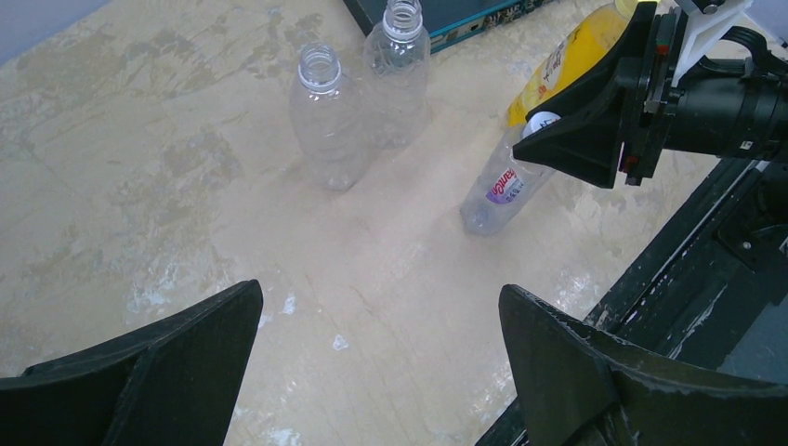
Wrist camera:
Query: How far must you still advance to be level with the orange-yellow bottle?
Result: 28.7 cm
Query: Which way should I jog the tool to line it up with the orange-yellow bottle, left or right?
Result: right
